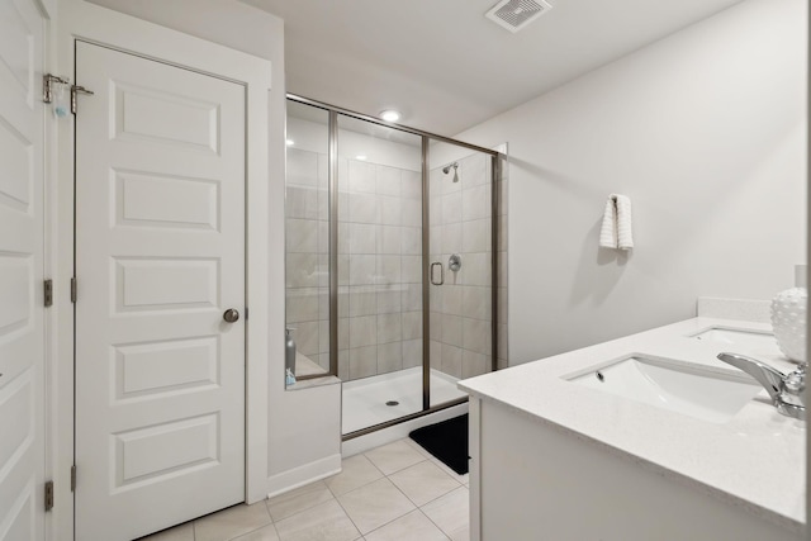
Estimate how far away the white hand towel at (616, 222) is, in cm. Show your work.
Endpoints: (616, 194), (616, 249)
Real size: about 34.7 cm
Apparent size = 249 - 194 = 55 px
Focal length: about 350 px
Depth = focal length * real size / apparent size = 350 * 34.7 / 55 = 220.8 cm
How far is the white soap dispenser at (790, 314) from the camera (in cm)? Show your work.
Endpoints: (796, 264), (796, 363)
Real size: about 29.5 cm
Apparent size = 363 - 264 = 99 px
Depth = focal length * real size / apparent size = 350 * 29.5 / 99 = 104.3 cm
